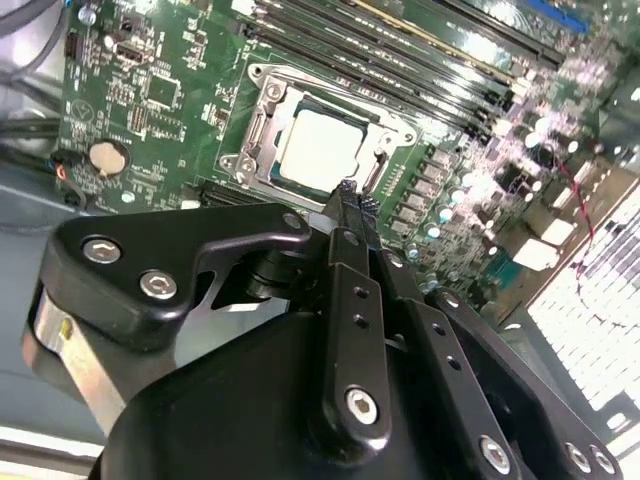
Which has the lower depth value, point (20, 165) or point (81, 30)?
=> Closer: point (81, 30)
What's the depth to the spot located at (262, 90)?
=> Close to 21.5 centimeters.
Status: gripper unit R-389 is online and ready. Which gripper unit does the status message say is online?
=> R-389
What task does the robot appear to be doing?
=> It seems to be working at the processor socket of a computer motherboard.
Is point (259, 255) nearer to the camera than point (157, 32), or the other way round?
=> Point (259, 255) is in front.
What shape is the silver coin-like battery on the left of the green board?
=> It is round and flat, like a disc.
When you look at this picture and think about how far things are from the camera, which would you say is nearer, point (92, 178) or point (528, 39)?
=> The nearer one is point (528, 39).
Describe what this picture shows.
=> A black mechanical gripper reaches over a green circuit board with a metal-framed processor socket, long dark slots and many small components, with some cables at the edges.
